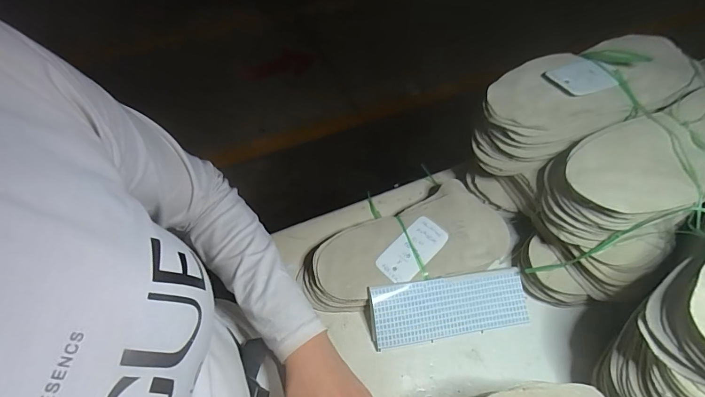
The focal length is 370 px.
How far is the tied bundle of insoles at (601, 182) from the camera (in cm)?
45.1
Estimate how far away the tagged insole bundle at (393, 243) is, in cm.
50.4
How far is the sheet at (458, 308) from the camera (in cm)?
47.6
